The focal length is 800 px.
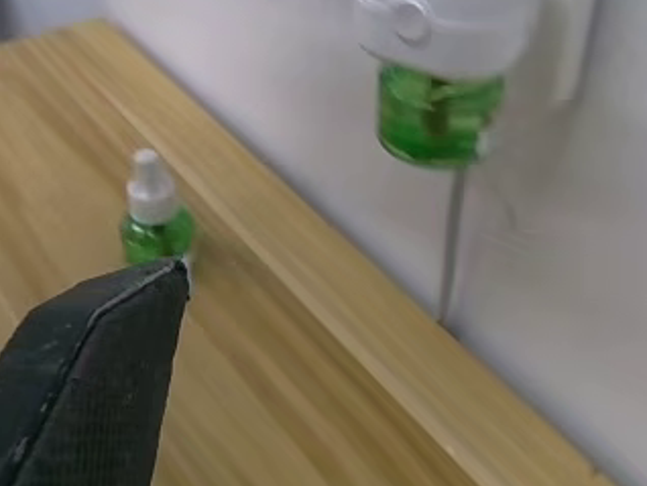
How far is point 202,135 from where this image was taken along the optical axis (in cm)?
60.4

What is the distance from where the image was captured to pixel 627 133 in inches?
12.01

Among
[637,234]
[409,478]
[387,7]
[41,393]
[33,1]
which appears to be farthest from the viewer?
[33,1]

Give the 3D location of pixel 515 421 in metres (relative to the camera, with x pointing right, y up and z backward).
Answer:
(0.103, -0.095, -0.421)

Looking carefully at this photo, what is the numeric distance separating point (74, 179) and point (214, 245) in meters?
0.123

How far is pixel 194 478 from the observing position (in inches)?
15.73

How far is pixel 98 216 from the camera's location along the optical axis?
53.5cm

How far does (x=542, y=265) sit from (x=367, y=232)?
15.1 centimetres

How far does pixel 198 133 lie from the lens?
607 millimetres

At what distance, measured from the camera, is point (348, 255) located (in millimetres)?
506

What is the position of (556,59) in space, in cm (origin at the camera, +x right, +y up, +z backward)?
(8.6, 6.7, -28.2)

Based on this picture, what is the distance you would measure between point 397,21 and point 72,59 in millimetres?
503

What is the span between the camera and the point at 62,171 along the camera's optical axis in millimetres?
571

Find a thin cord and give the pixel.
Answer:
(452,261)

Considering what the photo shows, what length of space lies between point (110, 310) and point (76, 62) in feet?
2.138

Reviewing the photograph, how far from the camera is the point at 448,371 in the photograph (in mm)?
444

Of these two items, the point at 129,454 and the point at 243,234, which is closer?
the point at 129,454
